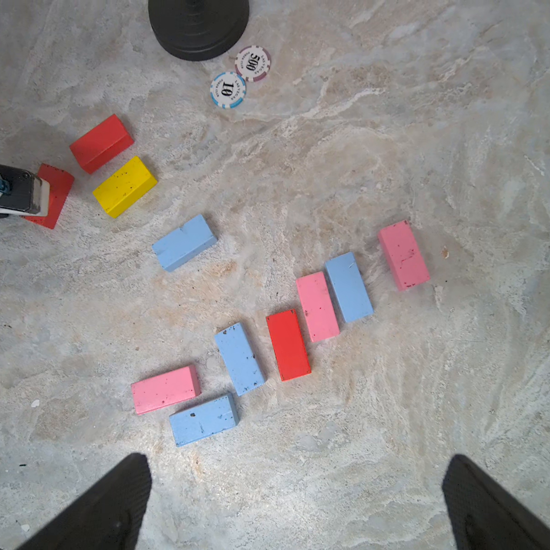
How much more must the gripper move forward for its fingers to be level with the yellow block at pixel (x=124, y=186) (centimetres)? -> 28 centimetres
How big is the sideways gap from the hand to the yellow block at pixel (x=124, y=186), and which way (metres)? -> left: 0.18 metres
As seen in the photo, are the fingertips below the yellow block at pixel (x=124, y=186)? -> yes
